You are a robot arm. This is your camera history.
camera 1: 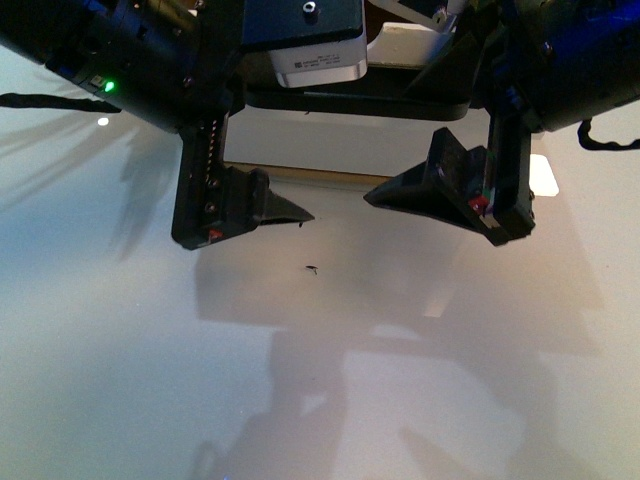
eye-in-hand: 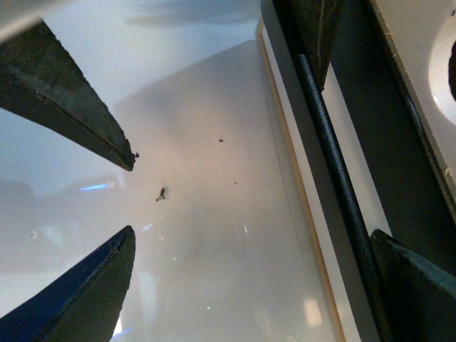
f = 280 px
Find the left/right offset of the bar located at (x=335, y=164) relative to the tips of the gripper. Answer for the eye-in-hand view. Right by 1.0 inches
